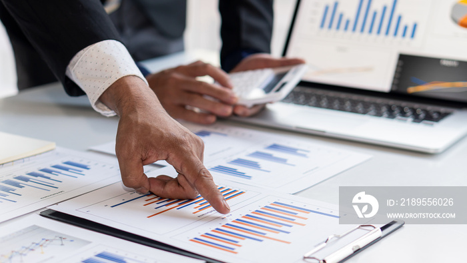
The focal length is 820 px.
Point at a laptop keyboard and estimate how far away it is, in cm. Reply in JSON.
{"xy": [366, 105], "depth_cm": 117.3}
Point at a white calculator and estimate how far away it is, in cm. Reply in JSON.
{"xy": [265, 84], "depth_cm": 114.9}
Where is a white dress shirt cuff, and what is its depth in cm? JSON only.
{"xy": [101, 70], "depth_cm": 94.9}
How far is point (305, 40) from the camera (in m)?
1.309
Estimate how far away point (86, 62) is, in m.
0.970
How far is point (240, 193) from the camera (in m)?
0.874
